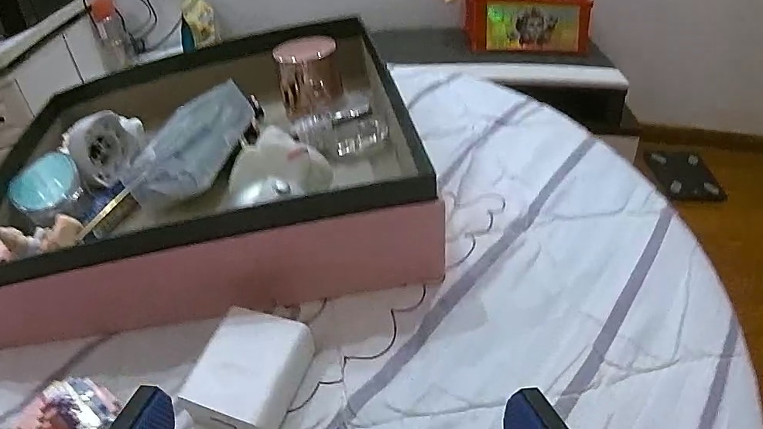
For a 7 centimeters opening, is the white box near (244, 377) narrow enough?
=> Yep
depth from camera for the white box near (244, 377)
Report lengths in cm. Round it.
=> Roughly 18 centimeters from the viewpoint.
